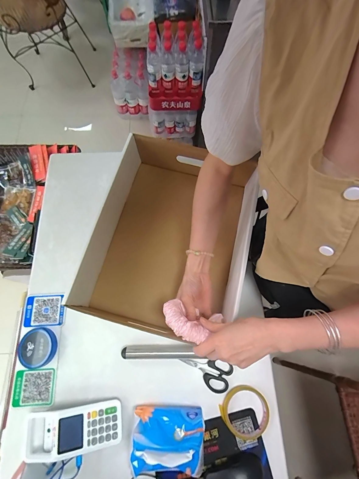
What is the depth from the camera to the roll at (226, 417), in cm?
46.3
